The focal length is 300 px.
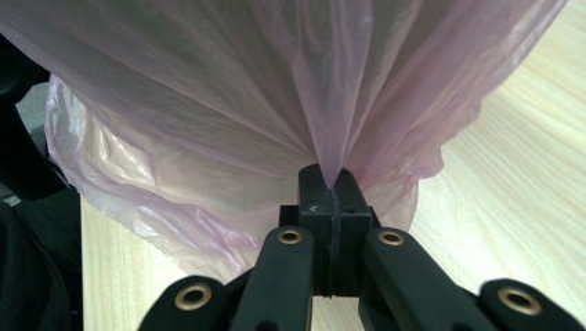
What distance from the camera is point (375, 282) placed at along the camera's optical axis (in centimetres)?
6.9

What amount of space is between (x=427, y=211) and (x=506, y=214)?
0.050 meters

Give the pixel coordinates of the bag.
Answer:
(332,117)

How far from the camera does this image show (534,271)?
177 millimetres

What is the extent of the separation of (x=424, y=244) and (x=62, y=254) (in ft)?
1.154

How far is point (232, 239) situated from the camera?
0.189 metres

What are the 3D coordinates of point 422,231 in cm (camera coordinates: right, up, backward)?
(8.6, -4.4, -19.8)

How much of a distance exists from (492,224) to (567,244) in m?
0.041

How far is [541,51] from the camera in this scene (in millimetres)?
283

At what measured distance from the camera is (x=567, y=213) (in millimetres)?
195

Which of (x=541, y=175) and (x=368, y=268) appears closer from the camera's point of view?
(x=368, y=268)

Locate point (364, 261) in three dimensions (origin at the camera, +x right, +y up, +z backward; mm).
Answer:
(17, -23, -70)

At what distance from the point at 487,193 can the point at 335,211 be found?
0.585ft

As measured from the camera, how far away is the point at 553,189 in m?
0.204

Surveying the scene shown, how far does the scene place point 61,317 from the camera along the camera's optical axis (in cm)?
27.9

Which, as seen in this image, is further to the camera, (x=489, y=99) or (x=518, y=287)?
(x=489, y=99)

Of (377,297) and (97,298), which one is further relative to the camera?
(97,298)

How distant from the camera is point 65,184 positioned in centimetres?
52.6
